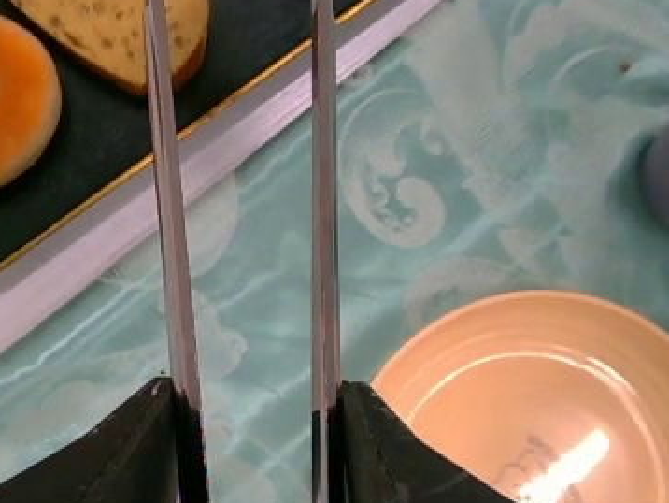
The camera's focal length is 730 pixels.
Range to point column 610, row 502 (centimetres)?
35.7 centimetres from the camera.
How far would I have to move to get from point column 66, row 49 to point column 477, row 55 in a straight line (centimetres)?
I get 20.2 centimetres.
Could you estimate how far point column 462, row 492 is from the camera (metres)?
It's 0.085 metres away.
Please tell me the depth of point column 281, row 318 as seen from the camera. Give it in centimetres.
Depth: 35.3 centimetres.
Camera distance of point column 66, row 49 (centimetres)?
Looks like 34.7 centimetres.
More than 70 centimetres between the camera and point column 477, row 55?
no
